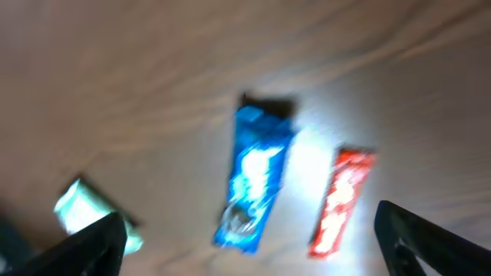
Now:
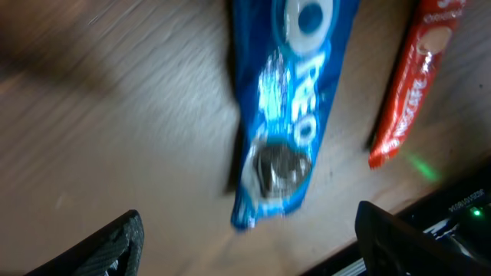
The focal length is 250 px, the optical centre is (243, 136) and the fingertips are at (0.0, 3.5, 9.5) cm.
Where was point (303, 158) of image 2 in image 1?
[249, 222]
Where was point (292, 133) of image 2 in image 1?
[247, 207]
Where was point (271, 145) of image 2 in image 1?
[236, 207]
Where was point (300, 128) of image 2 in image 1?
[251, 208]
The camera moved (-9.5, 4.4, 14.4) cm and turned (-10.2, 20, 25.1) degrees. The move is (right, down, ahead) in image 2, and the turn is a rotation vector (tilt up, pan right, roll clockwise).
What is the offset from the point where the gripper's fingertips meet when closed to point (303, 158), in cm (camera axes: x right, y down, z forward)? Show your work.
In image 1: (249, 222)
Lens distortion: small
Corrected for the turn = (249, 222) rotated by (10.2, -20, -25.1) degrees = (190, 186)
Shift in x = 190 - 303 = -113 px
Pixels from centre = 190 - 243 = -53 px
Depth = (focal length * move right - pixels from centre * move ahead) / shift = (250 * (-9.5) - (-53) * 14.4) / (-113) = (-2375 - (-763.2)) / (-113) = -1611.8 / (-113) = 14.3 cm
Right of the camera = (x - centre x) * depth / focal length = (303 - 243) * 14.3 / 250 = 3.4 cm
Down from the camera = (y - centre y) * depth / focal length = (158 - 136) * 14.3 / 250 = 1.3 cm
Offset = (right, down, depth) - fingertips = (3.4, 1.3, 14.3) - (0.0, 3.5, 9.5) = (3.4, -2.2, 4.8) cm
Would the fingertips close on that exact spot? no
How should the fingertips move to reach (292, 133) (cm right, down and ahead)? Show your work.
In image 1: (247, 207)
Lens distortion: small
Corrected for the turn = (247, 207) rotated by (10.2, -20, -25.1) degrees = (182, 174)
Shift in x = 182 - 292 = -110 px
Pixels from centre = 182 - 243 = -61 px
Depth = (focal length * move right - pixels from centre * move ahead) / shift = (250 * (-9.5) - (-61) * 14.4) / (-110) = (-2375 - (-878.4)) / (-110) = -1496.6 / (-110) = 13.6 cm
Right of the camera = (x - centre x) * depth / focal length = (292 - 243) * 13.6 / 250 = 2.7 cm
Down from the camera = (y - centre y) * depth / focal length = (133 - 136) * 13.6 / 250 = -0.2 cm
Offset = (right, down, depth) - fingertips = (2.7, -0.2, 13.6) - (0.0, 3.5, 9.5) = (2.7, -3.7, 4.1) cm
Would the fingertips close on that exact spot? no
